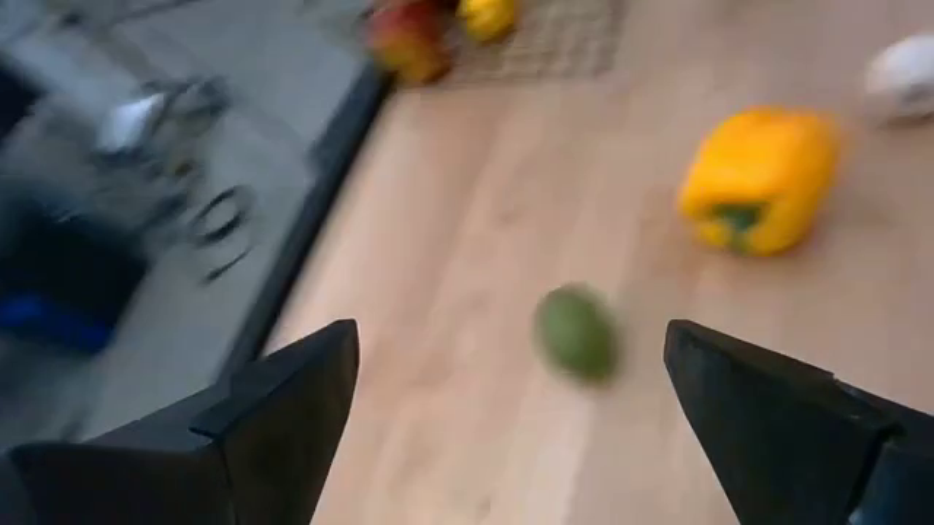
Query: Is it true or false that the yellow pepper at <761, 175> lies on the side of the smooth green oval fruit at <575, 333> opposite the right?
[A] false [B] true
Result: [A]
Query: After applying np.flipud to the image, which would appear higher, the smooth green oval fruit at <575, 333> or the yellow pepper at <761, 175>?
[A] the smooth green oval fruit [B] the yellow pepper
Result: [A]
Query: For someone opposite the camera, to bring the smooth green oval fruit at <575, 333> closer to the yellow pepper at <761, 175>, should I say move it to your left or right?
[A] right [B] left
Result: [B]
